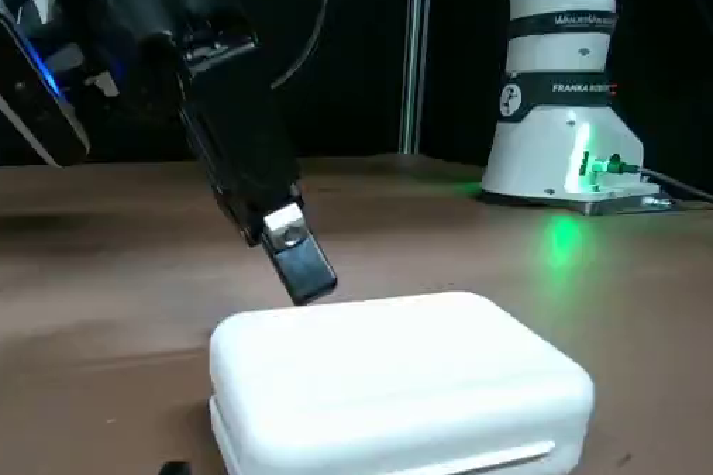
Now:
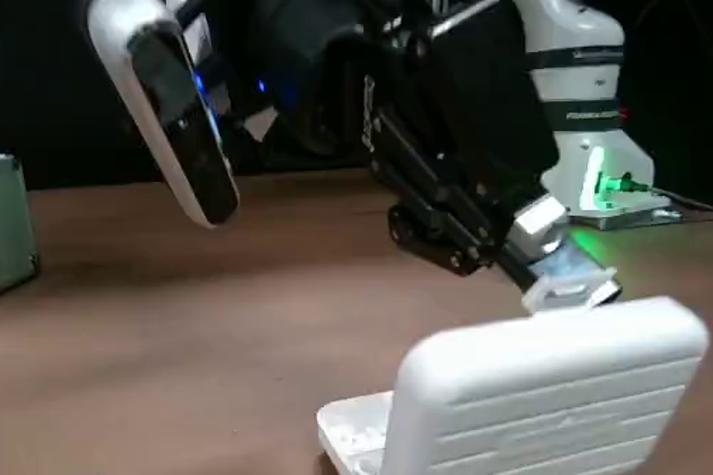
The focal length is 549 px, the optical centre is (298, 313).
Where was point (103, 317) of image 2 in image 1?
[0, 283]
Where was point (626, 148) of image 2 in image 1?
[614, 127]
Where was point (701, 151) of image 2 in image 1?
[693, 133]
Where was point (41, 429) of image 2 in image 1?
out of view
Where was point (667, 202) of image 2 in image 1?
[656, 189]
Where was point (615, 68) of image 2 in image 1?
[603, 37]
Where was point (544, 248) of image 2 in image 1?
moved
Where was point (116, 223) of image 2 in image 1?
[58, 196]
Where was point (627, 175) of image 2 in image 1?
[616, 157]
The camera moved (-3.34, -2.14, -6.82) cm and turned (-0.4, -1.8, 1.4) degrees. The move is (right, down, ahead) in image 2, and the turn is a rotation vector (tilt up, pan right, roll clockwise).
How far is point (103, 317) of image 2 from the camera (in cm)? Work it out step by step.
In image 1: (0, 283)
Lens distortion: small
With the camera's turn undone = (0, 283) rotated by (0.4, 1.8, -1.4) degrees = (21, 287)
Parallax in x = 21 − 103 = -82 px
Pixels from centre = 21 − 298 = -277 px
Depth = (focal length × move right − pixels from centre × move ahead) ÷ parallax = (549 × (-3.34) − (-277) × (-6.82)) ÷ (-82) = (-1833.66 − 1889.14) ÷ (-82) = -3722.8 ÷ (-82) = 45.4 cm
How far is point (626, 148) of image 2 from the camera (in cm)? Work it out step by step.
In image 1: (614, 127)
Lens distortion: small
With the camera's turn undone = (614, 127) rotated by (0.4, 1.8, -1.4) degrees = (633, 111)
Parallax in y = 111 − 148 = -37 px
Pixels from centre = 111 − 313 = -202 px
Depth = (focal length × move down − pixels from centre × move ahead) ÷ parallax = (549 × (-2.14) − (-202) × (-6.82)) ÷ (-37) = (-1174.86 − 1377.64) ÷ (-37) = -2552.5 ÷ (-37) = 69.0 cm
